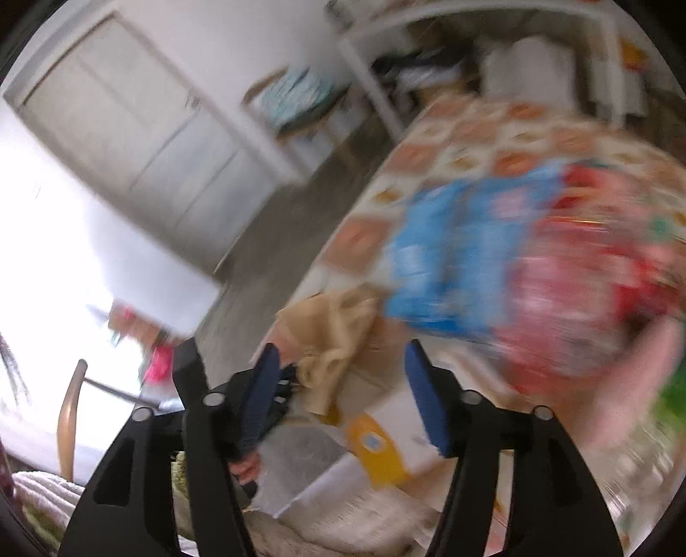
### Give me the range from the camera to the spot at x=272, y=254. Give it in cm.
Close to 144.2 cm.

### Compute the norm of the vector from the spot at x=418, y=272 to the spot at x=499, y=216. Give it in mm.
Straight line: 88 mm.

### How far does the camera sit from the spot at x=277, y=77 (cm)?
116.8 cm from the camera.

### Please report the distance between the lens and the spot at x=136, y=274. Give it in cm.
It's about 115.7 cm away.

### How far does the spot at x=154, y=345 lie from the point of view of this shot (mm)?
The depth is 1540 mm.

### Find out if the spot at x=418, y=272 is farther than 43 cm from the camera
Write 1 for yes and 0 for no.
0

